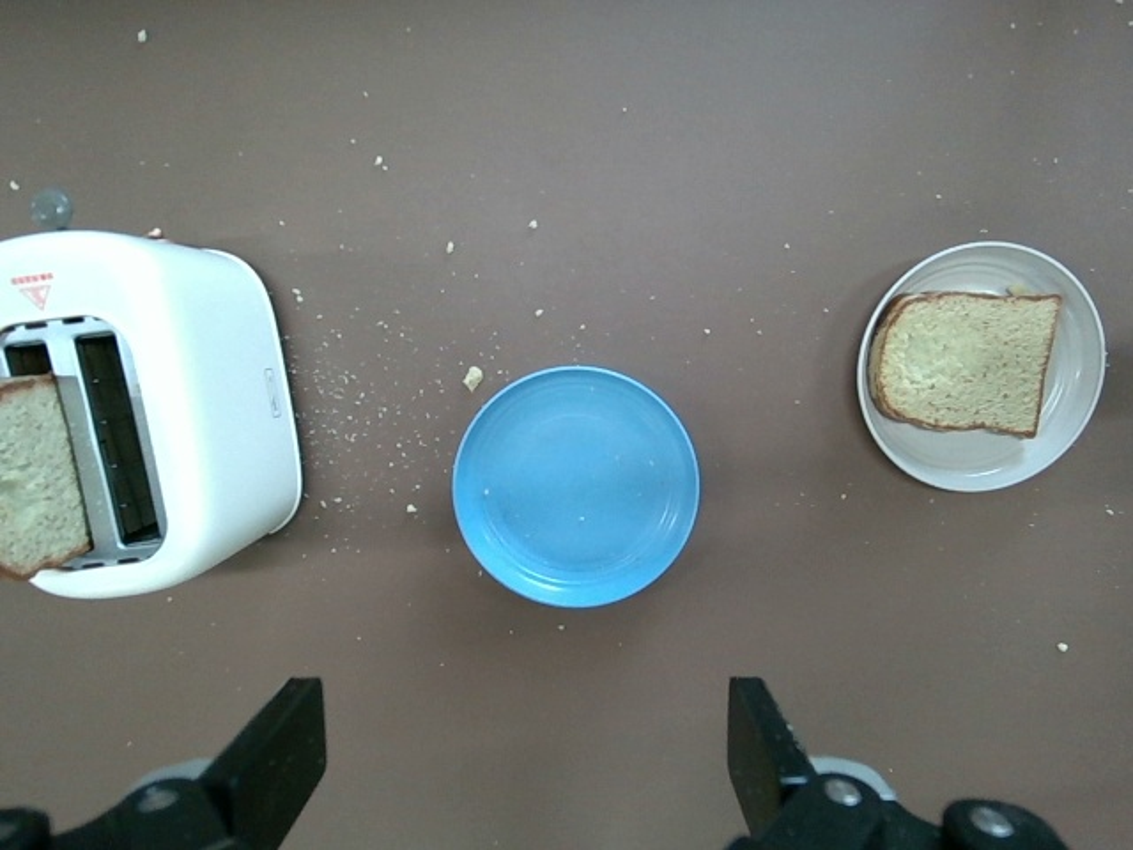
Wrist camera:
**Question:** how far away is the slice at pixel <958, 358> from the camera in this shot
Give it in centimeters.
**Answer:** Roughly 54cm.

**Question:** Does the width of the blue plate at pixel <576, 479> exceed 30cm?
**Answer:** No.

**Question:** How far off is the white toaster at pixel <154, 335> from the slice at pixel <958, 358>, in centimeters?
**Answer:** Roughly 57cm.

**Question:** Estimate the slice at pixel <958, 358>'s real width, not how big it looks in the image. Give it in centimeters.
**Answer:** Roughly 14cm.

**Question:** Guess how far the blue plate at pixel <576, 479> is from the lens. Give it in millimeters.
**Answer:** Roughly 569mm.

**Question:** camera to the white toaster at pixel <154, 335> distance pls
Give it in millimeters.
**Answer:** Roughly 398mm.

